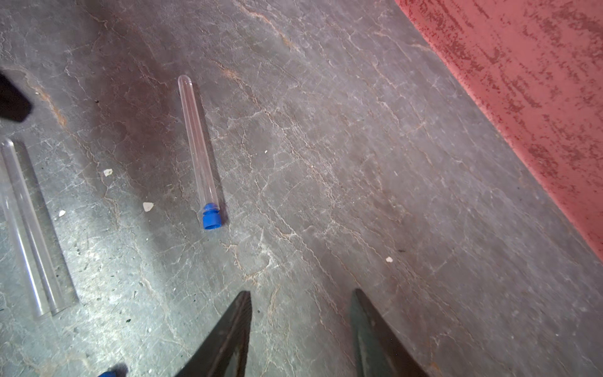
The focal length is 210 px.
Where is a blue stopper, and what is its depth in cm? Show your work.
Pixel: (212, 220)
Opposite edges: (209, 203), (213, 228)
Size in the image = sqrt((213 - 209)**2 + (228 - 203)**2) = 25 px
Real size ~ 2.2 cm
Distance from the camera = focal length * real size / size in the image = 210 * 2.2 / 25 = 18.5 cm
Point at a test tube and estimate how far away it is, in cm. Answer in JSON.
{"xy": [204, 177], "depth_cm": 21.2}
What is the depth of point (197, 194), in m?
0.207
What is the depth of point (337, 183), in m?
0.243
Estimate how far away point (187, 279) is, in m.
0.181
